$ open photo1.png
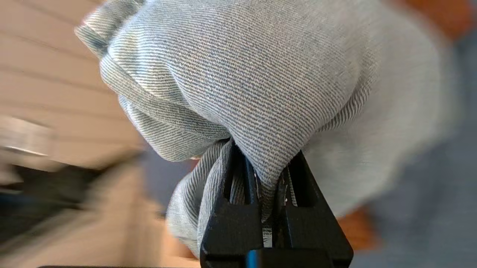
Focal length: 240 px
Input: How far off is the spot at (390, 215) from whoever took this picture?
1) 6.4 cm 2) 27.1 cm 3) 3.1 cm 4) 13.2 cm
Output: 2)
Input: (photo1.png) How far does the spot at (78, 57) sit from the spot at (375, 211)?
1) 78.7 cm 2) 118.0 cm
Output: 2)
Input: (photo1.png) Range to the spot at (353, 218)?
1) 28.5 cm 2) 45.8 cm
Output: 1)
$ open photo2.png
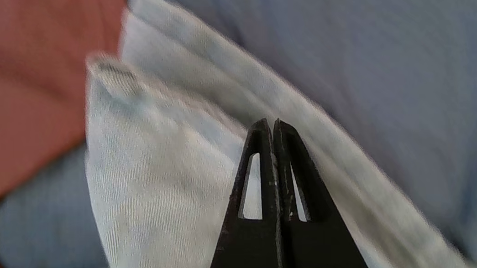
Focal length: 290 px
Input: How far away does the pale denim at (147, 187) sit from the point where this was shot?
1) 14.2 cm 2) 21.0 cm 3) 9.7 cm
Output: 1)
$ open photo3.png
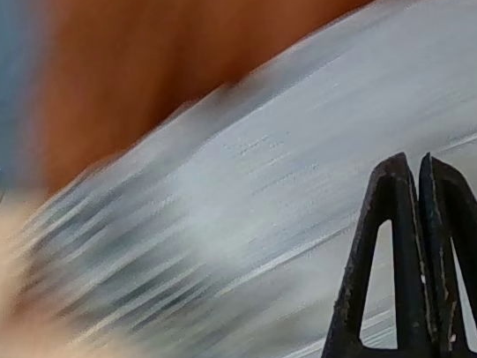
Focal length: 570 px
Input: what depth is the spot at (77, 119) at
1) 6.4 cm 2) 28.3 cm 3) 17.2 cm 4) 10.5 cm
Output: 2)
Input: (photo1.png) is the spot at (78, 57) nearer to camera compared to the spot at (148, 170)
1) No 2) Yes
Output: 1)
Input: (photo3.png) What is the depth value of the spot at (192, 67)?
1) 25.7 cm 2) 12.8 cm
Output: 1)
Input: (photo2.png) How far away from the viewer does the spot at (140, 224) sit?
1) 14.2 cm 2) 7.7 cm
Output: 1)
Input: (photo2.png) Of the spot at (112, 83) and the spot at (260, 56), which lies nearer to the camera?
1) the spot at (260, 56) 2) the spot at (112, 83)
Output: 2)
